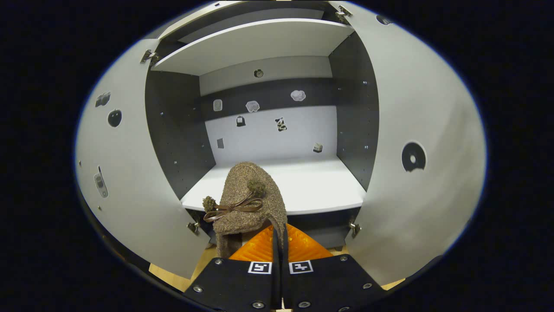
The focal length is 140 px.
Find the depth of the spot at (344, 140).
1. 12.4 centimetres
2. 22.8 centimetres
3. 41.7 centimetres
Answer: 3.
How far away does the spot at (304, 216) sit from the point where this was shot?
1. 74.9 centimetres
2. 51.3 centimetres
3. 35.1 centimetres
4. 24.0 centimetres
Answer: 2.
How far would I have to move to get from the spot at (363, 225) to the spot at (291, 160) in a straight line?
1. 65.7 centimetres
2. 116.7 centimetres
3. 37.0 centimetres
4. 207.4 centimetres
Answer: 3.
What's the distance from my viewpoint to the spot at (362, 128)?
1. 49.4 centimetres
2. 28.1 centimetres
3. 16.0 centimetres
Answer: 2.
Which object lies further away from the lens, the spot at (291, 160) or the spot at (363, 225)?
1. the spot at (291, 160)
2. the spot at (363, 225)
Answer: 1.
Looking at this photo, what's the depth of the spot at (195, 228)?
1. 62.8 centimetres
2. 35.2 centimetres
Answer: 2.
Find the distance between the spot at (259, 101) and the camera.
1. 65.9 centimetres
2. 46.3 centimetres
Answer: 2.
